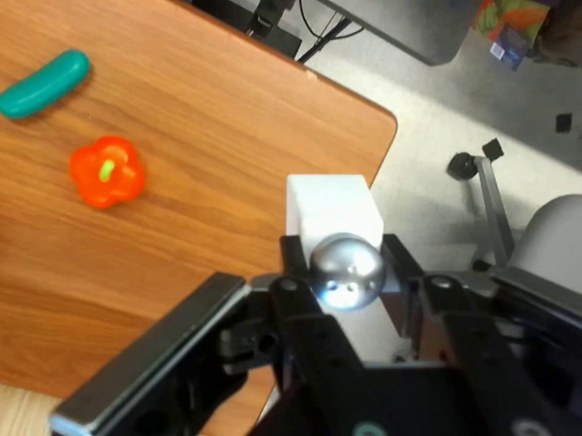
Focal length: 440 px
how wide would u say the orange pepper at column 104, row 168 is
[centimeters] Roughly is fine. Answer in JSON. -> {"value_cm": 5}
